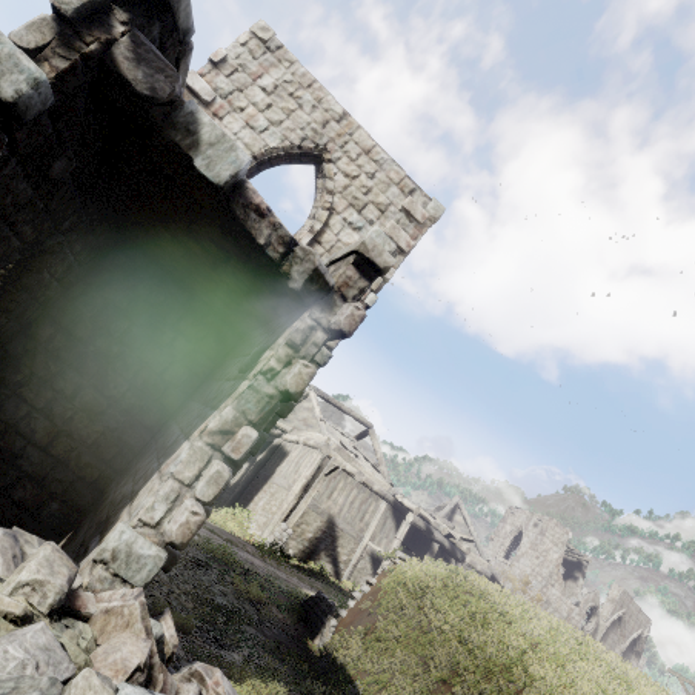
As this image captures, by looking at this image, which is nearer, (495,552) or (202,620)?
(202,620)

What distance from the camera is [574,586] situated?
40.0 metres

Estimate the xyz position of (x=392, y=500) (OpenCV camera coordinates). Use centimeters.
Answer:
(250, 816, 2750)

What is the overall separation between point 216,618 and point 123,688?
9.22 metres

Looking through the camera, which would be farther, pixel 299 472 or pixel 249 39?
pixel 299 472

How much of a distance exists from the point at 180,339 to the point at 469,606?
798cm

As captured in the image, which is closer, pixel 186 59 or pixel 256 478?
pixel 186 59

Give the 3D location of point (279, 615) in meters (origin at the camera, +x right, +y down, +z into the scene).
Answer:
(-1.83, 7.20, 14.17)

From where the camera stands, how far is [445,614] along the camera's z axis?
10776mm

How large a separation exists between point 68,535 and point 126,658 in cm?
576

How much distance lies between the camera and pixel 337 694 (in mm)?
9444

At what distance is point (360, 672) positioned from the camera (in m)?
10.2

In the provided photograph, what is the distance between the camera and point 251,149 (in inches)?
401

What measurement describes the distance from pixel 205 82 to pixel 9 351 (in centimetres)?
632

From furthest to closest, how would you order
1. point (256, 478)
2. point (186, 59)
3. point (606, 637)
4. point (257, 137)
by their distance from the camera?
1. point (606, 637)
2. point (256, 478)
3. point (257, 137)
4. point (186, 59)

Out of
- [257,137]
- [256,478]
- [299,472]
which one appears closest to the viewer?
[257,137]

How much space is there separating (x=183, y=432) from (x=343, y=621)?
33.1 feet

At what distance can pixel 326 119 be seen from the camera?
35.7 feet

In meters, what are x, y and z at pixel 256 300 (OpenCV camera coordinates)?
(-1.28, -0.69, 6.93)

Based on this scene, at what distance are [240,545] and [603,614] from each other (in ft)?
116

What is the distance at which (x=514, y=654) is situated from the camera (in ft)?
30.4

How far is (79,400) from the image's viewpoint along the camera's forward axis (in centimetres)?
885

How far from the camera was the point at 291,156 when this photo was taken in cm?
1058
